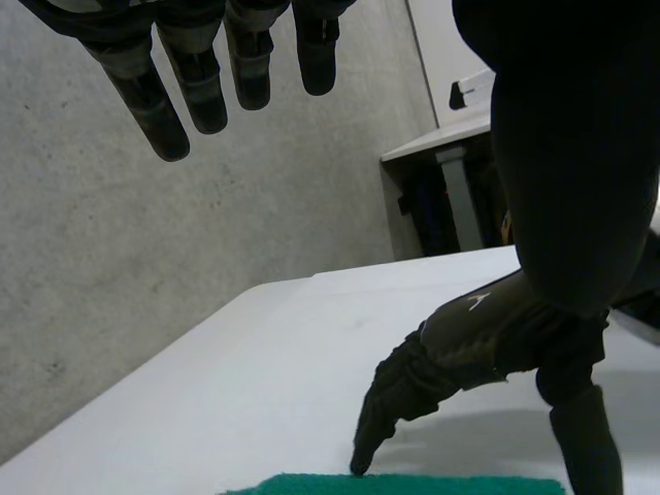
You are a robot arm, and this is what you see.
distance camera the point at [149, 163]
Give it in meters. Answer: Around 0.77 m.
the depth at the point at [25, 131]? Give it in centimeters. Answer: Close to 60 cm.
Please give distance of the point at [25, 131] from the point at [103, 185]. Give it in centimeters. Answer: roughly 13 cm
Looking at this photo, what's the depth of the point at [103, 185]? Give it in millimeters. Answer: About 686 mm from the camera.
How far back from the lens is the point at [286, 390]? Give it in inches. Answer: Close to 18 in.
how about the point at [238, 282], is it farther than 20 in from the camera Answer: Yes
